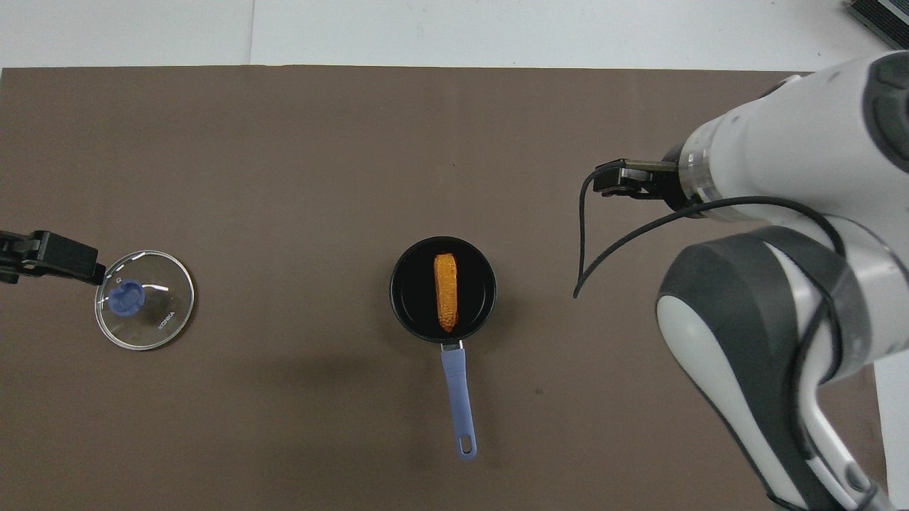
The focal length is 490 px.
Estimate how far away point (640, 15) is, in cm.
95.9
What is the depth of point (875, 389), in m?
0.855
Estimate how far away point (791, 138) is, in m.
0.283
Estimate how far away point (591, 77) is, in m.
0.932
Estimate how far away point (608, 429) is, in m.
0.845
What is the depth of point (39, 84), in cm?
92.9
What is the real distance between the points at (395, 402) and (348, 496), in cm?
17.2
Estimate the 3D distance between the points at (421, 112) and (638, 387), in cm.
63.7
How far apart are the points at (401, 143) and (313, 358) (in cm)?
42.3
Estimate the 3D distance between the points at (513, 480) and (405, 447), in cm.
19.1
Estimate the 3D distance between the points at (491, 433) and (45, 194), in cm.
91.9
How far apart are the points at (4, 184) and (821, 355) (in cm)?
121.7
